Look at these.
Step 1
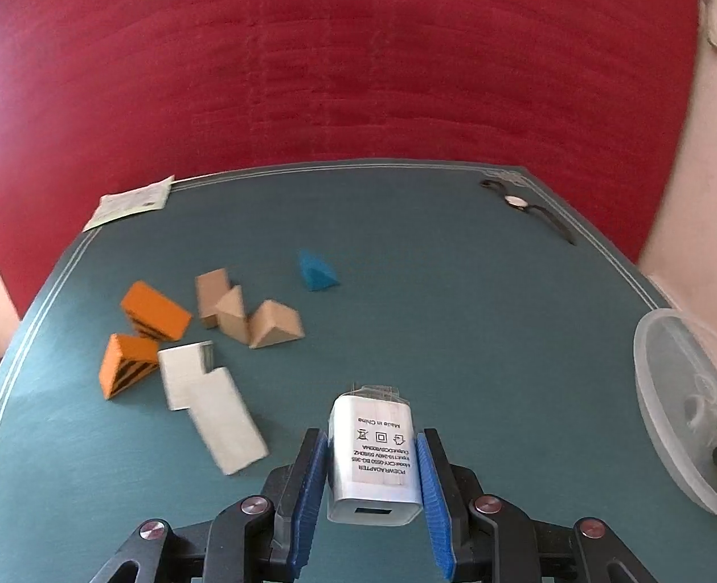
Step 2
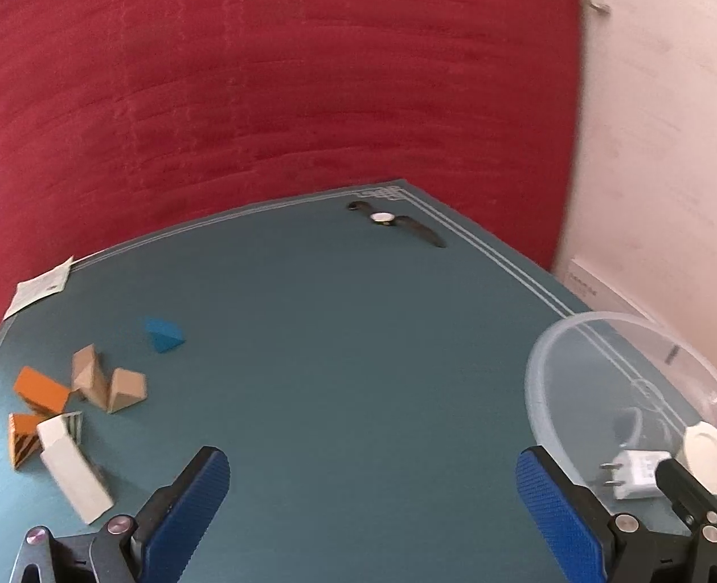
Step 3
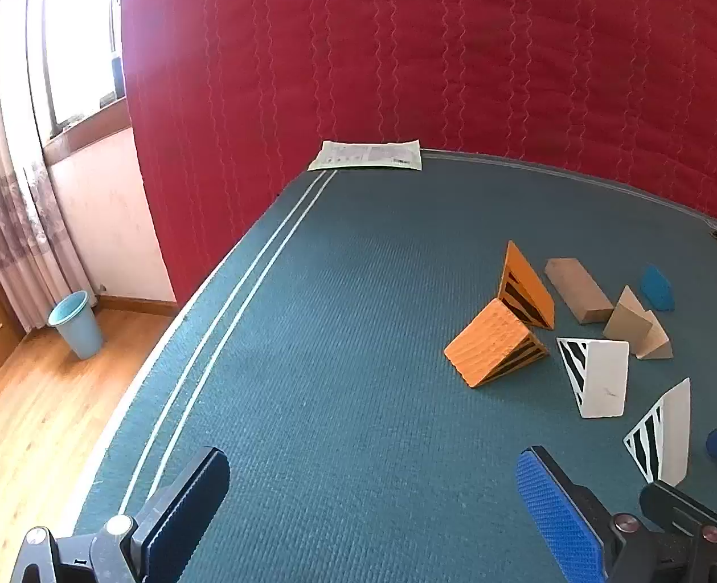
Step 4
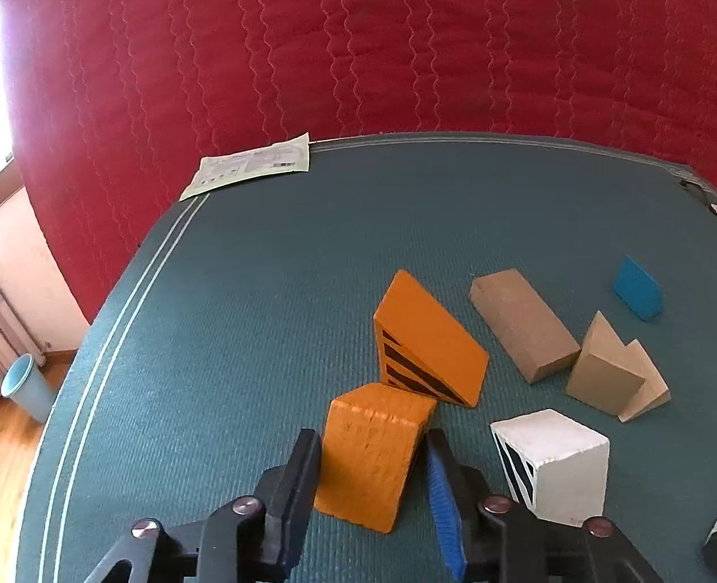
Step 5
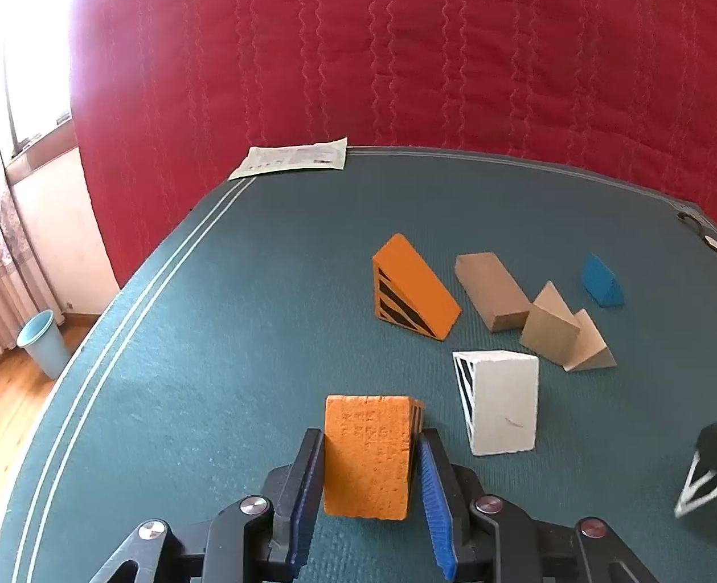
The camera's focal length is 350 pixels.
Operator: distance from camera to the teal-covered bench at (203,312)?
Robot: 0.215 m.
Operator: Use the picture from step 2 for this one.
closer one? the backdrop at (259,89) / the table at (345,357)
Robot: The table.
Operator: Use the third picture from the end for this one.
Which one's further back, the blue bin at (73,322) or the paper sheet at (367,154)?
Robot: The blue bin.
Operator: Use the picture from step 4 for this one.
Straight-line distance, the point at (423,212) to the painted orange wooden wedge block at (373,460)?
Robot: 0.193 m.
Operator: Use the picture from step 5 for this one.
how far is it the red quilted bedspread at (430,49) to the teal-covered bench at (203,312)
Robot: 0.451 m.
